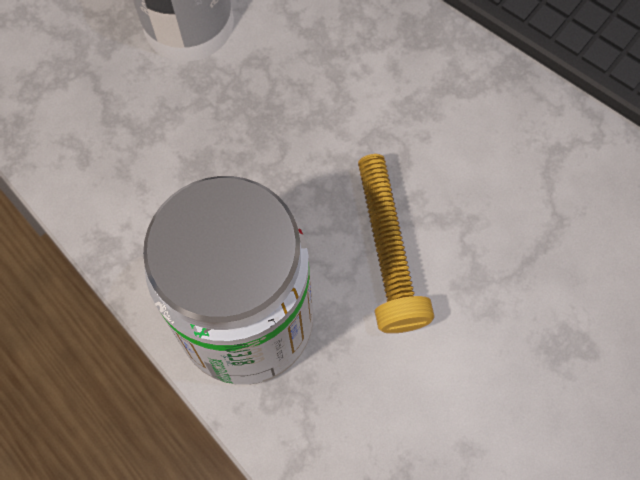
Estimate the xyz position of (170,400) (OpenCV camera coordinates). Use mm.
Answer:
(-224, 240, 1357)

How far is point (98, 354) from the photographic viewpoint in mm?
1384

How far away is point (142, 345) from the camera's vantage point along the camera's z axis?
49.0 centimetres

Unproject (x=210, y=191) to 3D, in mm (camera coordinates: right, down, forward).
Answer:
(-48, -21, 395)

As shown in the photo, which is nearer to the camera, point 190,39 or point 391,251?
point 391,251

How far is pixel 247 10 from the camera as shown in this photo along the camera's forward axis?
1.858 ft

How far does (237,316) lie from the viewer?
0.375 meters

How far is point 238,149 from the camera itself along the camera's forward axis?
531 millimetres

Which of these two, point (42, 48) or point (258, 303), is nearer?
point (258, 303)

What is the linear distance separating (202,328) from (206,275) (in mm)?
25

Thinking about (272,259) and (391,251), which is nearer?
(272,259)

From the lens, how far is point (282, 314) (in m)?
0.394

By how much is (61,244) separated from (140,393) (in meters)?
0.888

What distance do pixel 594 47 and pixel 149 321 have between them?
0.989ft

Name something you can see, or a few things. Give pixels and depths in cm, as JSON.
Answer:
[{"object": "jar", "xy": [231, 278], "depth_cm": 38.1}]

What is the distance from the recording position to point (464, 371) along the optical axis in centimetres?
48.1

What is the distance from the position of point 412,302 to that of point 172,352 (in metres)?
0.132

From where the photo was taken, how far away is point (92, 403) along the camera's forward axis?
1357mm
